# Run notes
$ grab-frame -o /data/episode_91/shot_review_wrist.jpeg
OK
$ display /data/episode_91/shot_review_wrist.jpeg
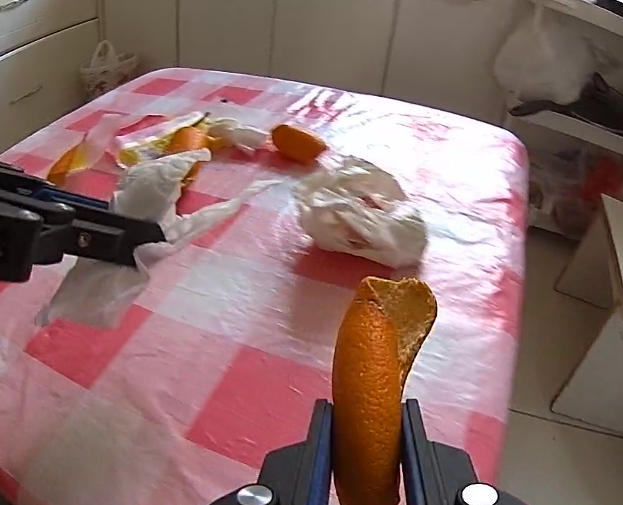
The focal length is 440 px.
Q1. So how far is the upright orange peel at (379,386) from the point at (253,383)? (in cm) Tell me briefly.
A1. They're about 9.0 cm apart.

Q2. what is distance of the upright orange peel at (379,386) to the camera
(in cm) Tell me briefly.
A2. 10.6 cm from the camera.

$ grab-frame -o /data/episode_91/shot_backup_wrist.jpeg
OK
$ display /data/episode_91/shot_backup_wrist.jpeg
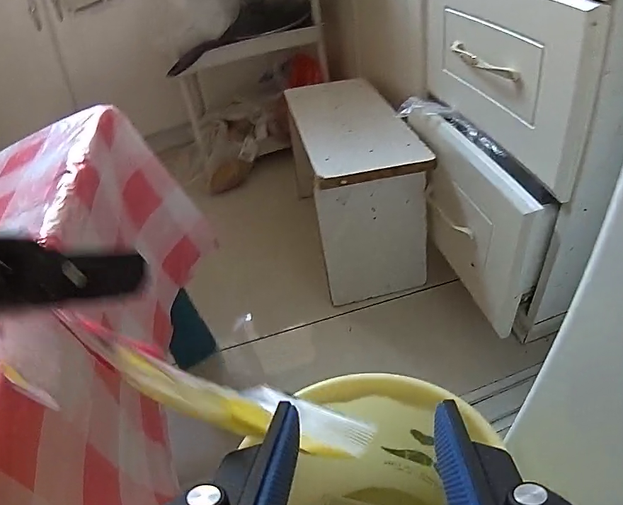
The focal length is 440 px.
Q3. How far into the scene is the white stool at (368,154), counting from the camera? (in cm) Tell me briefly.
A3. Its depth is about 58.8 cm.

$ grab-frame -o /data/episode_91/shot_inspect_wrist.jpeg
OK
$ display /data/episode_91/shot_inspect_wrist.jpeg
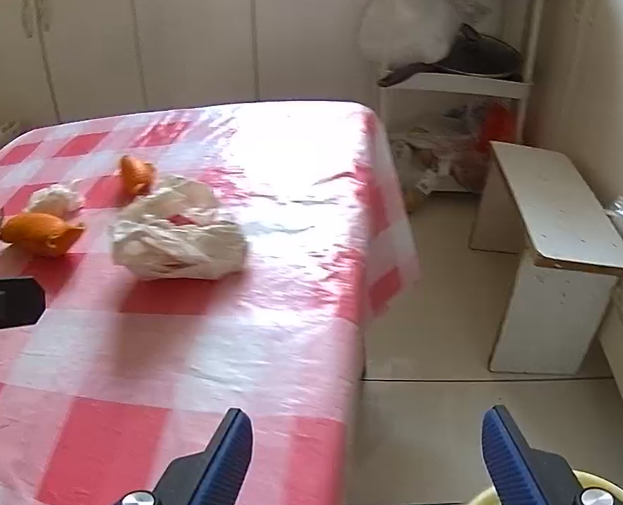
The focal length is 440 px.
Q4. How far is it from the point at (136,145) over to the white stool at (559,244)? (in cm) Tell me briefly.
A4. 52.2 cm or so.

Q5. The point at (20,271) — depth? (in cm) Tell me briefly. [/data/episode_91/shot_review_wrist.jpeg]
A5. Looks like 9.7 cm.

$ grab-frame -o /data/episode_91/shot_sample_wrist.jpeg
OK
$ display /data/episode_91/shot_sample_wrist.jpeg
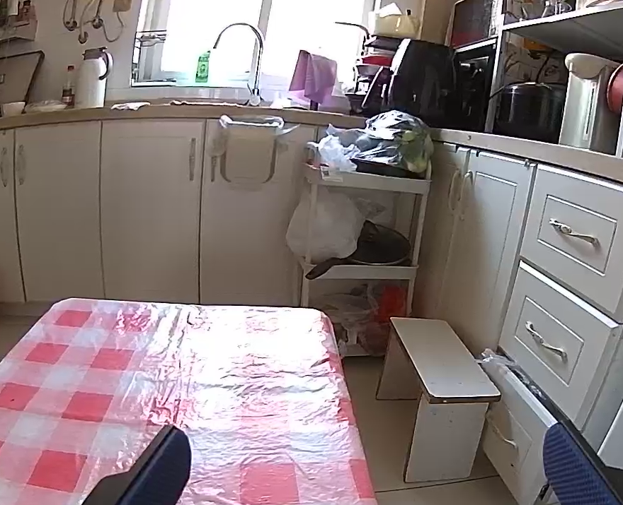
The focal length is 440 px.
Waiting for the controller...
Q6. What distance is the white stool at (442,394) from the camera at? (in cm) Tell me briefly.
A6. I'd estimate 80.0 cm.

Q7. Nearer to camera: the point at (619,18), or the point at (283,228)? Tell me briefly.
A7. Going with the point at (619,18).

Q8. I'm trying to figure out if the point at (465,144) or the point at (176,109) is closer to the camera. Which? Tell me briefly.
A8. The point at (465,144) sits closer.

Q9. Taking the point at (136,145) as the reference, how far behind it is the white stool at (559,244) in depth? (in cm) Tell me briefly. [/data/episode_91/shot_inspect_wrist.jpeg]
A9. Something like 10.2 cm.

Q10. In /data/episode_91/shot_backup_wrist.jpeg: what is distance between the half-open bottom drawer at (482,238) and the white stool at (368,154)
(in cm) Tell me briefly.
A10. Looks like 19.3 cm.

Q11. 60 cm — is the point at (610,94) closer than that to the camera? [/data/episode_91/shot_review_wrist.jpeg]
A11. No

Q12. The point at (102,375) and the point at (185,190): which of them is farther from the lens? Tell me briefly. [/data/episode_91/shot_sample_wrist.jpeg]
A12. The point at (185,190) is the farther one.

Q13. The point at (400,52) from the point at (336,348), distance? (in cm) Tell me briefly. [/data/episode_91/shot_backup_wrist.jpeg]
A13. About 50.3 cm apart.

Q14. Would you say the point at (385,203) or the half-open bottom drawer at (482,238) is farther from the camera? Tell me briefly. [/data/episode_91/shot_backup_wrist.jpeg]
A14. The point at (385,203), I'd say.

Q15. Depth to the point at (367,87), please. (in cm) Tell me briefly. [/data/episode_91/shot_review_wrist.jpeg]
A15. It's roughly 120.7 cm from the lens.

